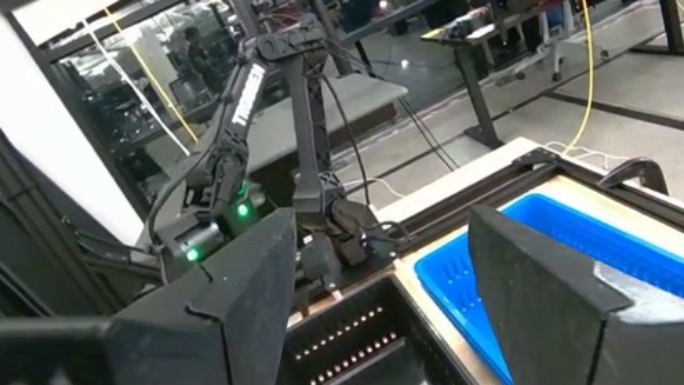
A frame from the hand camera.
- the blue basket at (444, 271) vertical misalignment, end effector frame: 14.8 cm down
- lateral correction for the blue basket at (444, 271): right
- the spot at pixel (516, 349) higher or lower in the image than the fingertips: lower
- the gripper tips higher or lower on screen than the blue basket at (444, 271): higher
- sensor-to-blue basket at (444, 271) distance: 33.4 cm
